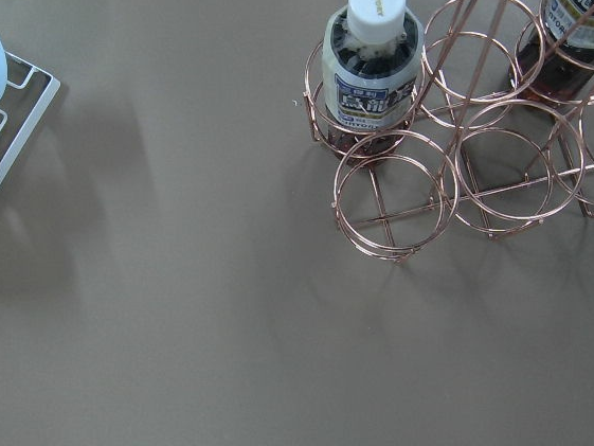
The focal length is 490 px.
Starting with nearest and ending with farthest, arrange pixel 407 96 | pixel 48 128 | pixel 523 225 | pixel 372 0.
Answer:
1. pixel 372 0
2. pixel 407 96
3. pixel 523 225
4. pixel 48 128

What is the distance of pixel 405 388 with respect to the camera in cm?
43.3

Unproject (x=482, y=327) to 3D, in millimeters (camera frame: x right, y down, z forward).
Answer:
(165, 94, 436)

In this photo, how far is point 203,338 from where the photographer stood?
0.459 m

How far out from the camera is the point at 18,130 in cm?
51.4

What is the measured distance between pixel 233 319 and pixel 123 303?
109 millimetres

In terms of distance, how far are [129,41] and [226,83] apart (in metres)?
0.117

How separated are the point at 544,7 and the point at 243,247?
31.6 cm

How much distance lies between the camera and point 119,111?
51.1 centimetres

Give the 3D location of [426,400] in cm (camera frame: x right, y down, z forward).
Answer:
(11.4, 15.7, 42.9)

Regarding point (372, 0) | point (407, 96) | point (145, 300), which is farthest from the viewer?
point (145, 300)

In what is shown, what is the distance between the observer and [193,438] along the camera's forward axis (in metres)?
0.443

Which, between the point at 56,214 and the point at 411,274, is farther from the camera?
the point at 56,214

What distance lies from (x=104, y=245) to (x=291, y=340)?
20.7cm

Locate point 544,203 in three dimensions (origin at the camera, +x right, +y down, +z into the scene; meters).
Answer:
(0.224, -0.017, 0.445)

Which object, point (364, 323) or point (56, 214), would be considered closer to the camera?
point (364, 323)

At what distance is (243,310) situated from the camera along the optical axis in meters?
0.460

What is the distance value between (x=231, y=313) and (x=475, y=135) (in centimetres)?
28.7

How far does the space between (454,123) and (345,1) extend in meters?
0.169

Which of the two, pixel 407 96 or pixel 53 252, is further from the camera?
pixel 53 252

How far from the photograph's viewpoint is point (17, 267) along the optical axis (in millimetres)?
491

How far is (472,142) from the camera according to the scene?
1.538 ft

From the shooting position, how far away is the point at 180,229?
1.579 ft
